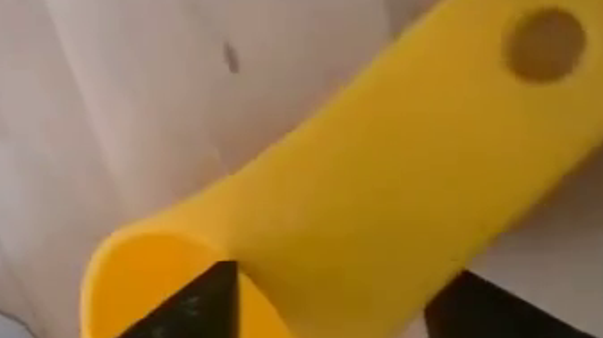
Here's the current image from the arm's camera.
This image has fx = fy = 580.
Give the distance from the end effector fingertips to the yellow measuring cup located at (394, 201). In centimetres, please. 2.8 centimetres
